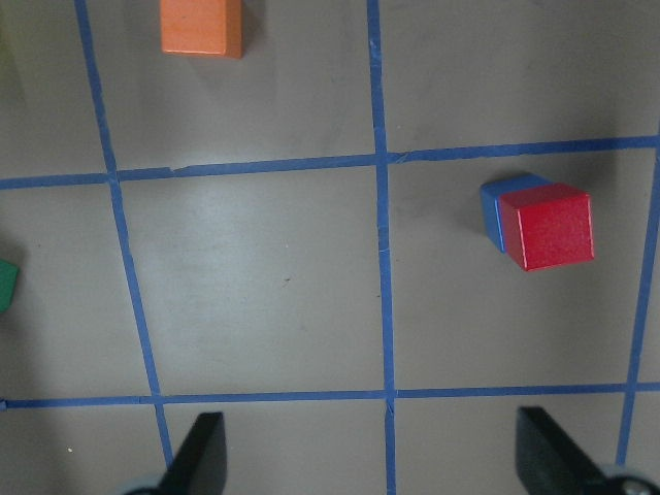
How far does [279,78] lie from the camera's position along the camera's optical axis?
405 millimetres

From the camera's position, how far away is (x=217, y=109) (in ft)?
1.363

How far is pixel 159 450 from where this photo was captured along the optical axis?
52.7cm

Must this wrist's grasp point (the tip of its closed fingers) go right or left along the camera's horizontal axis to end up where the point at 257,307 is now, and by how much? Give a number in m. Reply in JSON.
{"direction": "left", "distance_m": 0.088}

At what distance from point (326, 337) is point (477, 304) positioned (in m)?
0.151

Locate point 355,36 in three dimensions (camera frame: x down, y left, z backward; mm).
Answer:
(-171, -16, -392)

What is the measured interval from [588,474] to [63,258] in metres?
0.484

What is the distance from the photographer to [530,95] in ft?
1.303

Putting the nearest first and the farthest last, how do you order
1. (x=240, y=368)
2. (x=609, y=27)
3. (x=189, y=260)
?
(x=609, y=27), (x=189, y=260), (x=240, y=368)

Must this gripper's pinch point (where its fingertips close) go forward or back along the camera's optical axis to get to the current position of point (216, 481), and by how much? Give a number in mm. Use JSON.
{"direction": "back", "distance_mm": 26}

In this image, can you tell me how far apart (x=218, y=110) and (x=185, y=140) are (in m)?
0.041

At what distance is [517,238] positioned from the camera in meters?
0.345

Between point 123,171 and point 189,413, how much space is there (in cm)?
26.1

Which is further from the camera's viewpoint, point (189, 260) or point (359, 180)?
point (189, 260)

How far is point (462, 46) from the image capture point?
1.278 feet

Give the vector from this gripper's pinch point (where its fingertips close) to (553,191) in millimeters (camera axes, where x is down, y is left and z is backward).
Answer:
(-99, -149, -192)

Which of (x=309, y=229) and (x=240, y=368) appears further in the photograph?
(x=240, y=368)

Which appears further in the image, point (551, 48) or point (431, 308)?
point (431, 308)

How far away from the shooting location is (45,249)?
0.463 m

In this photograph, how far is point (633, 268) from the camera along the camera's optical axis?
1.430 ft

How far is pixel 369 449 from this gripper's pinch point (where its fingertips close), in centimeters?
38.6

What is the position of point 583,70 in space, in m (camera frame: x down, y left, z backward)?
(-0.142, -0.202, -0.389)

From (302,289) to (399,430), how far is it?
0.186 meters

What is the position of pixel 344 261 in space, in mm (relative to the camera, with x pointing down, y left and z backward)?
(16, -8, -450)

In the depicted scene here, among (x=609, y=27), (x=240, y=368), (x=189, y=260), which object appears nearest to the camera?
(x=609, y=27)

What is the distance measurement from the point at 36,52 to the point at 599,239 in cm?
52.4

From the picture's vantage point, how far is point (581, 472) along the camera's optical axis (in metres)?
0.110
